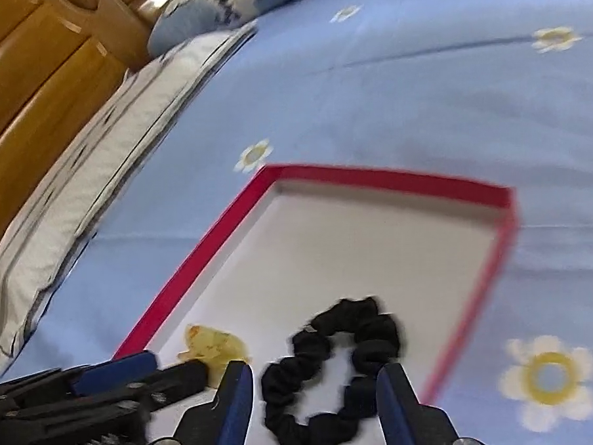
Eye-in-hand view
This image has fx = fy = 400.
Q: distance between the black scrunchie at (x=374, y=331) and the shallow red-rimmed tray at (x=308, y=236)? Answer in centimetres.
roughly 11.4 cm
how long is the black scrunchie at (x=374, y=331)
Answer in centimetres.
roughly 8.2 cm
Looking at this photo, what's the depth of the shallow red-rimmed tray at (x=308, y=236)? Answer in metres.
roughly 0.291 m
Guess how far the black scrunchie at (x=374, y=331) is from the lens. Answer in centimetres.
roughly 19.6 cm
